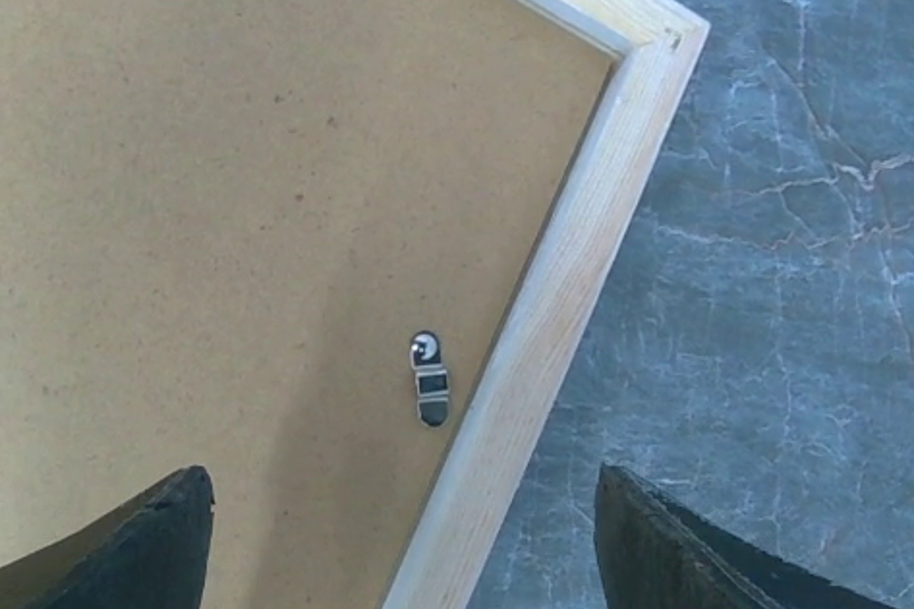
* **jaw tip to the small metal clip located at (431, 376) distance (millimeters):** 60
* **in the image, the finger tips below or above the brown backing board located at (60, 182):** below
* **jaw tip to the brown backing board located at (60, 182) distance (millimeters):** 109
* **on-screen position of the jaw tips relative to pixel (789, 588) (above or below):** above
